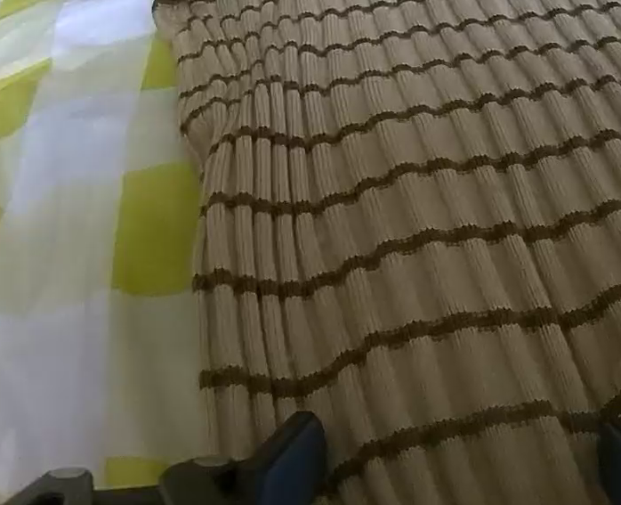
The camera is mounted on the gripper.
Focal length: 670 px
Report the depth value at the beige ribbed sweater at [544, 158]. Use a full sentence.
The beige ribbed sweater at [544, 158] is at a depth of 0.198 meters.
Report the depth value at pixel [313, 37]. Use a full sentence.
Pixel [313, 37] is at a depth of 0.262 meters.
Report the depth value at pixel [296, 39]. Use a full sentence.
Pixel [296, 39] is at a depth of 0.263 meters.
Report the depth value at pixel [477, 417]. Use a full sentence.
Pixel [477, 417] is at a depth of 0.151 meters.
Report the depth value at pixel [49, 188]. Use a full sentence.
Pixel [49, 188] is at a depth of 0.244 meters.
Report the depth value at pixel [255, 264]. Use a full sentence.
Pixel [255, 264] is at a depth of 0.190 meters.
